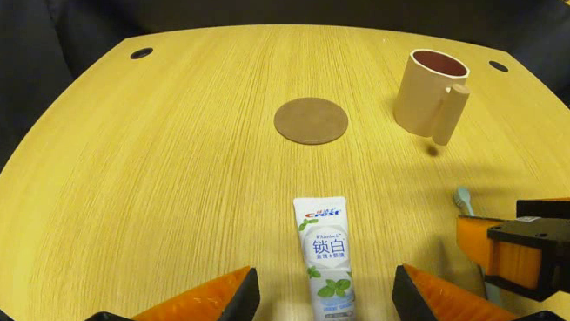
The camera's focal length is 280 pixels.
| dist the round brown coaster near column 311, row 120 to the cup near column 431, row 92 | 14.5 cm |
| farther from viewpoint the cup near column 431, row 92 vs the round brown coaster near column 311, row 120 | The round brown coaster |
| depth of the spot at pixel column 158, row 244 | 22.3 cm |
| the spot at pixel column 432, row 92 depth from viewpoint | 26.0 cm |
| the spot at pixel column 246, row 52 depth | 47.5 cm |
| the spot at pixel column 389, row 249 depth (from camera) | 21.3 cm |
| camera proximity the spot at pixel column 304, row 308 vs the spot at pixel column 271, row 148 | The spot at pixel column 304, row 308 |
